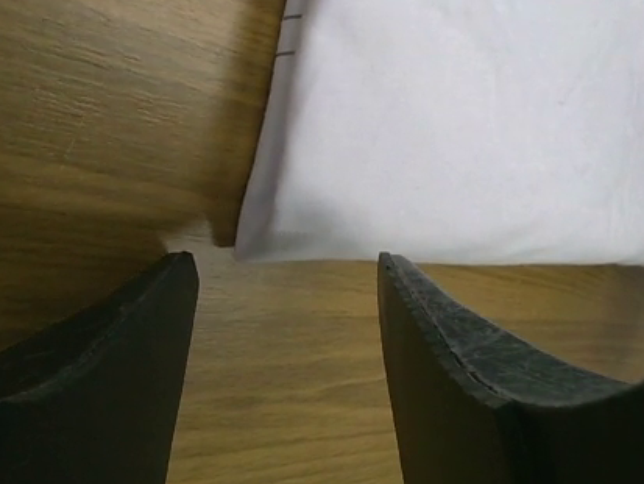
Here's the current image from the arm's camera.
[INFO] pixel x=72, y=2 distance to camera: 5 inches
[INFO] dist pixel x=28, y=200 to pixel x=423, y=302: 3 inches
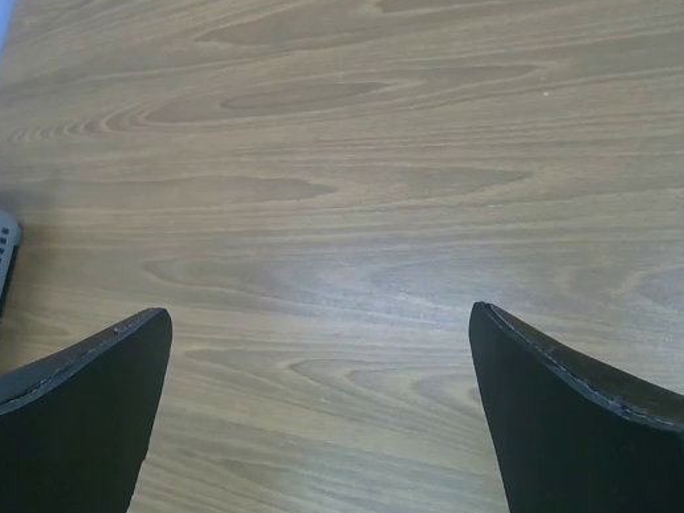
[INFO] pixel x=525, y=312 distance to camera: 12 inches
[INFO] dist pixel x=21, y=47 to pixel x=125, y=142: 11 inches
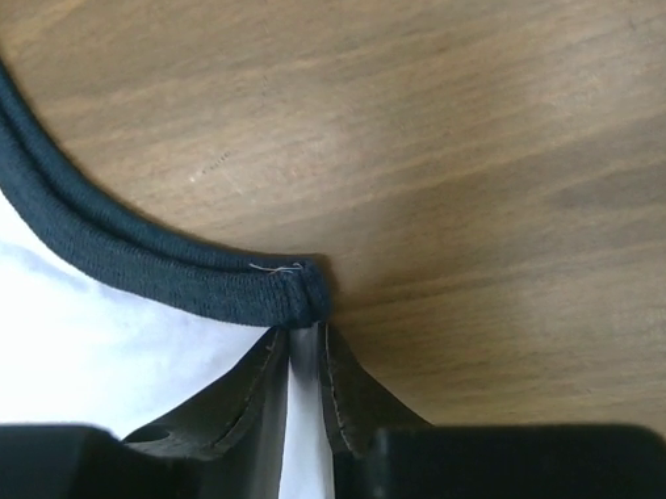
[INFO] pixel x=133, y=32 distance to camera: 6 inches
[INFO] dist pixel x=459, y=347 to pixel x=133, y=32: 5 inches
